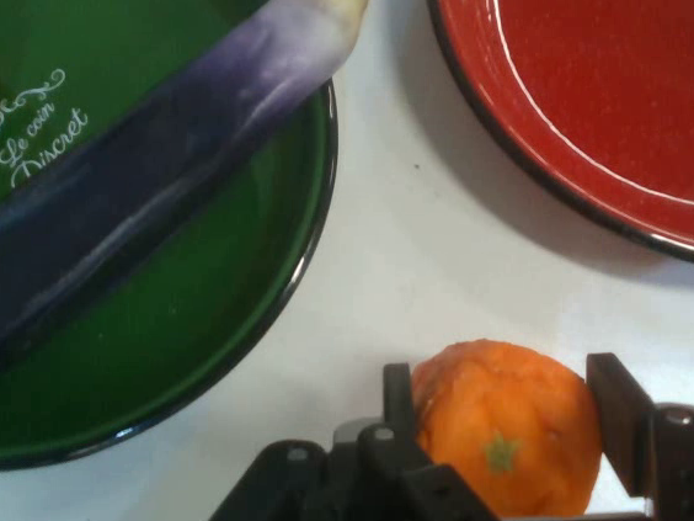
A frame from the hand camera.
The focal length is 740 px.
Please tell me the depth of the surface at (101,206) as seen from the camera. Answer in millimeters.
In this image, the depth of the surface at (101,206) is roughly 236 millimeters.
Tell me the distance from the camera to the surface at (78,485). Answer in millimeters.
The camera sees the surface at (78,485) at a depth of 263 millimeters.
Could you estimate how far the surface at (366,456) is from the camera in millimeters?
The camera sees the surface at (366,456) at a depth of 131 millimeters.
